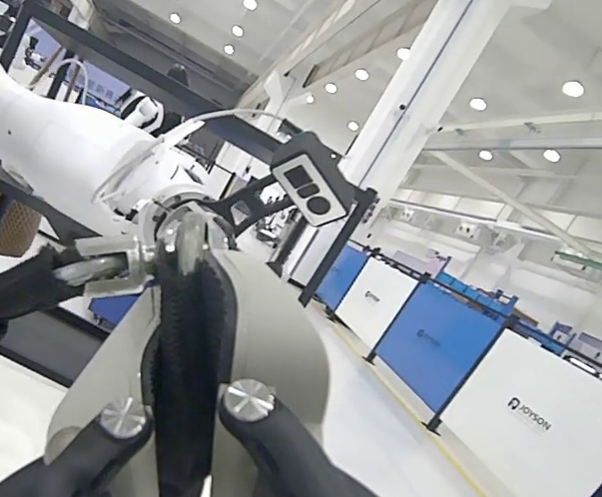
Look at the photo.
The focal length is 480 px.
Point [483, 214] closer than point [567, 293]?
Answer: no
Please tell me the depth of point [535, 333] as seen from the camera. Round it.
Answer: about 4.0 m
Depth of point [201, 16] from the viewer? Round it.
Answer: about 6.9 m
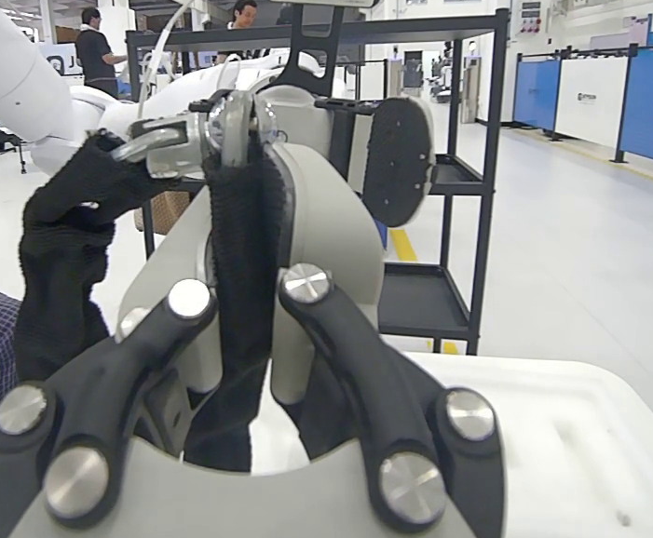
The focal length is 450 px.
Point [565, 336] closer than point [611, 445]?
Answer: no
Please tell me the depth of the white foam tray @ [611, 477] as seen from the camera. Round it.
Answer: about 0.5 m
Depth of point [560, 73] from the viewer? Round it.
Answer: about 4.9 m
